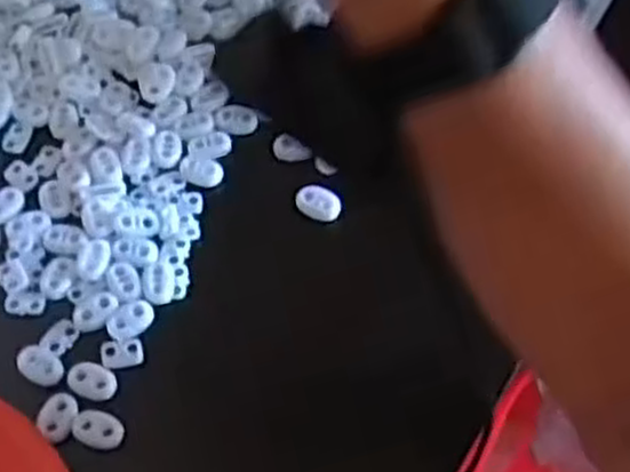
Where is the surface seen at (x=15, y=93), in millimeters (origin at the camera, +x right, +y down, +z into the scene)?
(-161, -75, 479)

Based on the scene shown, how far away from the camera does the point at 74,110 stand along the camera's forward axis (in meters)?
0.478

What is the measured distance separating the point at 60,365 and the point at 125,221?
0.266ft

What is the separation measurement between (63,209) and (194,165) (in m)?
0.071

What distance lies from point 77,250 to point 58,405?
0.082 meters

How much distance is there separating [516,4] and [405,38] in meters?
0.032

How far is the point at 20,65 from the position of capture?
48.7 cm

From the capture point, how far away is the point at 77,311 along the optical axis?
40.6 cm

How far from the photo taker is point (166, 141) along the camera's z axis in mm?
465

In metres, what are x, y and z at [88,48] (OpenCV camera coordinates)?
(-0.125, -0.101, 0.494)

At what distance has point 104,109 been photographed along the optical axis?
47.9 cm

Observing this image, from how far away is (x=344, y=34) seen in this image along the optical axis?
10.64 inches

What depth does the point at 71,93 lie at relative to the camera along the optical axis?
48.2 cm

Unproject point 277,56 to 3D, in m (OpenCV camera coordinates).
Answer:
(-0.013, -0.056, 0.289)

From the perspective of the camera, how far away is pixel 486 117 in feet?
0.894

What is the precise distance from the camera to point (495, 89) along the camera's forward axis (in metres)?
0.268
